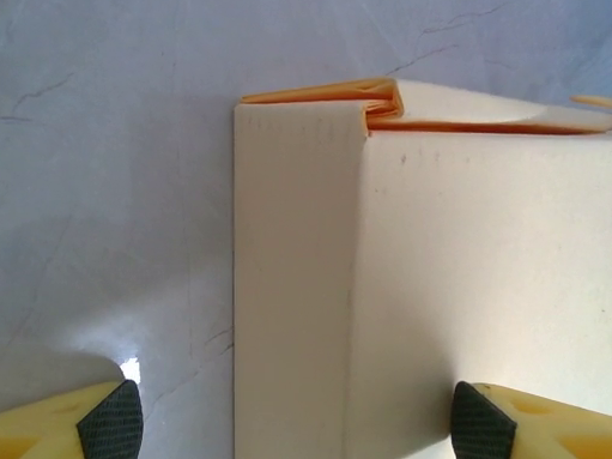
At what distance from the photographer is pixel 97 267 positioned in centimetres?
8.3

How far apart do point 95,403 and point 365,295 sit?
0.160ft

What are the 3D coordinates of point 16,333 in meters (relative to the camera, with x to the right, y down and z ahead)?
(-0.048, 0.017, 0.075)

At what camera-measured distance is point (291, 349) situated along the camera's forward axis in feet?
0.29

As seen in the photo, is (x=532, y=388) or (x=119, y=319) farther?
(x=532, y=388)

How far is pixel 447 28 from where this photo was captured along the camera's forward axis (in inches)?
5.74

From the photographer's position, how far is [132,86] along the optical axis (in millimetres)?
82

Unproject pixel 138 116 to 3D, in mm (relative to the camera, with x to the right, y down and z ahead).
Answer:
(-30, -20, 83)

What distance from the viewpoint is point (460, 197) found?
85 mm

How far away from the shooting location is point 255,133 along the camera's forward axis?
91mm

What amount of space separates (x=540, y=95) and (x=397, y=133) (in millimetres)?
163

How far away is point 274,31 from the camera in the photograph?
10.1cm

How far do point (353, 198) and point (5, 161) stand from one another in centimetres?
5.4

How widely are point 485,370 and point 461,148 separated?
51 millimetres

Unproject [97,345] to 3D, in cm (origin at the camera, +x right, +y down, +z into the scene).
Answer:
(-3.9, 2.2, 8.6)

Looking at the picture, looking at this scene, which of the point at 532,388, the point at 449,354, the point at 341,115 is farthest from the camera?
the point at 532,388

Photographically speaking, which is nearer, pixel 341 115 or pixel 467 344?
pixel 341 115

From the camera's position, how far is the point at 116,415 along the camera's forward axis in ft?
0.27

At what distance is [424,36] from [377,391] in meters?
0.10

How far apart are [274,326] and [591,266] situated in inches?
3.62

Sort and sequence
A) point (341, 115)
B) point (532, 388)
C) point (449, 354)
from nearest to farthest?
point (341, 115) < point (449, 354) < point (532, 388)

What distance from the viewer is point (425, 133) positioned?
7.7 centimetres
